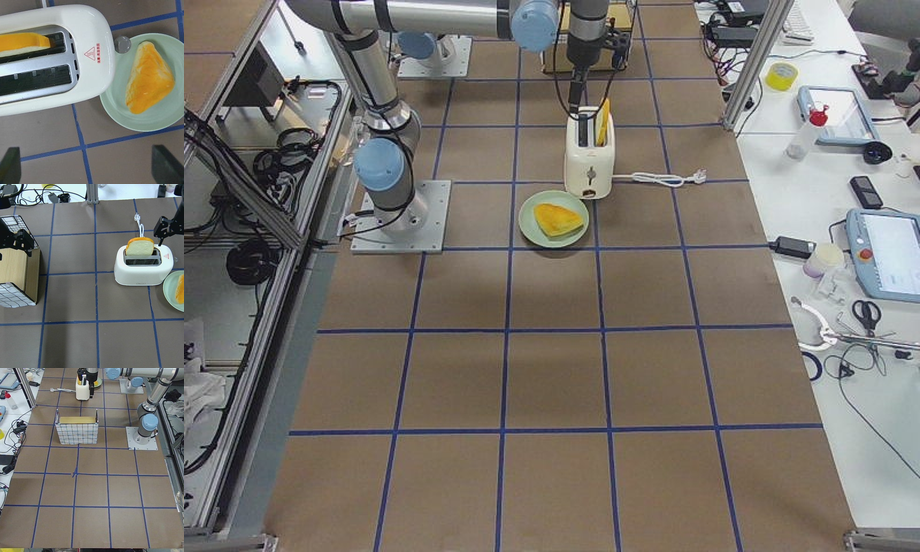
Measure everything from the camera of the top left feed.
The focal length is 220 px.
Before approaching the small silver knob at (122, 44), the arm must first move 6.2 centimetres to the right and 7.9 centimetres up.
